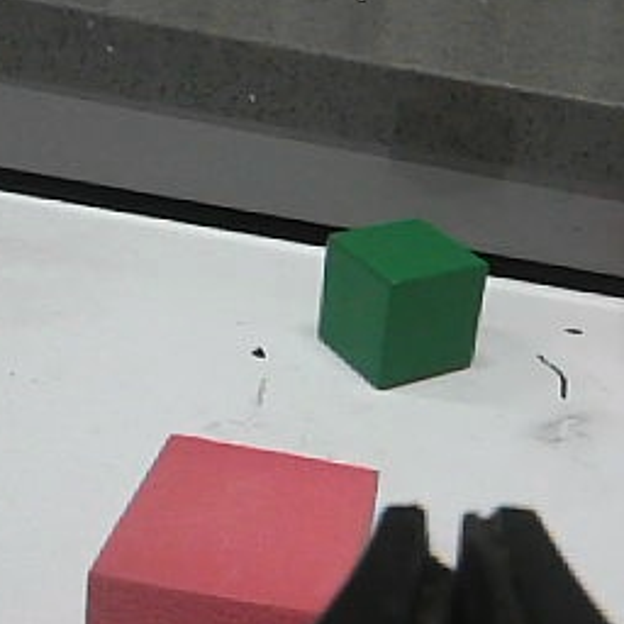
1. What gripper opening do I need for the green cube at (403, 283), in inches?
2.6 inches
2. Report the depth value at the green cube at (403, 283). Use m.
0.456 metres
